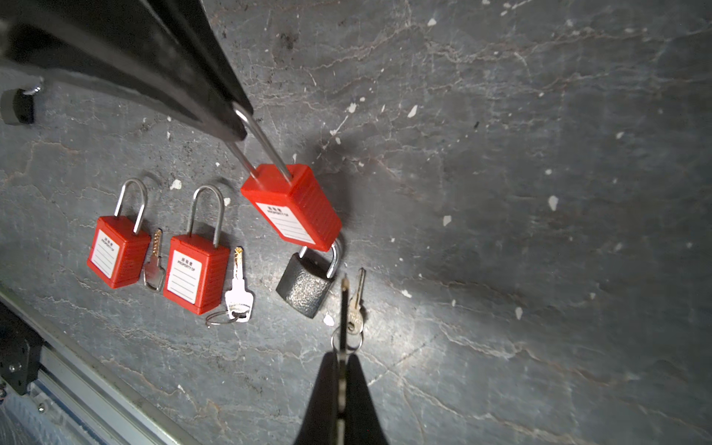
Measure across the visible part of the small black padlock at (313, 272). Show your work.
True size ≈ 3.1 cm
Edge pixels: (289, 261), (332, 282)
Size in pixels = √((332 − 289)² + (282 − 261)²) = 48 px
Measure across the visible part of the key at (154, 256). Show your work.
True size ≈ 4.9 cm
Edge pixels: (154, 233), (154, 291)
Size in pixels = 291 − 233 = 58 px
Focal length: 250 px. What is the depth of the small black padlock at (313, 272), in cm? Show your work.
Distance = focal length × true size ÷ size in pixels = 250 × 3.1 ÷ 48 = 16.1 cm
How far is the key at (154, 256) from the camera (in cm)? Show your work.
Distance = focal length × true size ÷ size in pixels = 250 × 4.9 ÷ 58 = 21.1 cm
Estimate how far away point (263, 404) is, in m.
0.191
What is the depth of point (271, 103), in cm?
17.3
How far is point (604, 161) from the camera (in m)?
0.120
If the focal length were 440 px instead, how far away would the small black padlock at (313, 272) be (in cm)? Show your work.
Distance = focal length × true size ÷ size in pixels = 440 × 3.1 ÷ 48 = 28.4 cm
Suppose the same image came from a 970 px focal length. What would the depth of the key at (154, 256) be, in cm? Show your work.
Distance = focal length × true size ÷ size in pixels = 970 × 4.9 ÷ 58 = 81.9 cm
